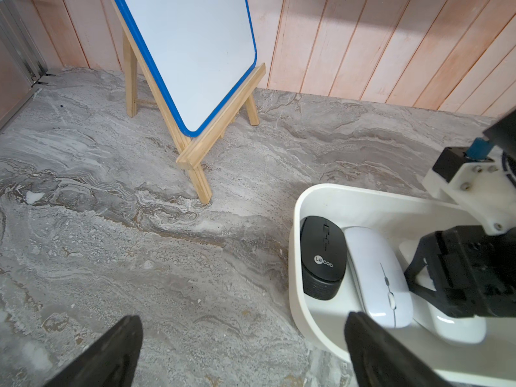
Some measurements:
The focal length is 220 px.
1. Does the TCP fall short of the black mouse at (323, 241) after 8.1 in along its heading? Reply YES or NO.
NO
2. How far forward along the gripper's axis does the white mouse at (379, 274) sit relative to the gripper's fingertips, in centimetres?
That'd be 11.6 cm.
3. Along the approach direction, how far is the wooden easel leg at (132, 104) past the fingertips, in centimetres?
31.7 cm.
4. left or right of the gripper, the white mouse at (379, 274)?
right
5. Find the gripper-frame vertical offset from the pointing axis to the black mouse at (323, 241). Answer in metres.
The up/down move of the end effector in its own frame that lines it up with the black mouse at (323, 241) is 0.067 m down.
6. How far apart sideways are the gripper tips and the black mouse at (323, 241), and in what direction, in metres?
0.092 m right to line up with the black mouse at (323, 241).
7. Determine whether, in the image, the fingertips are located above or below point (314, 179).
In the image, the fingertips are below point (314, 179).
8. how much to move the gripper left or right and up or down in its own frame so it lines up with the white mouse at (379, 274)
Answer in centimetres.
In the gripper's own frame, pointing the fingers straight at the white mouse at (379, 274) calls for a shift of 15.0 cm right and 9.2 cm down.
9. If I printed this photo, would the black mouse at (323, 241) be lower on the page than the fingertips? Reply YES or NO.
NO.
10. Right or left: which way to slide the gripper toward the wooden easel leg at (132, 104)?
From what I can see, left.
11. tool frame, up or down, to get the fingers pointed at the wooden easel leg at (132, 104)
To aim directly at the wooden easel leg at (132, 104), the end effector must shift, in its own frame, up.
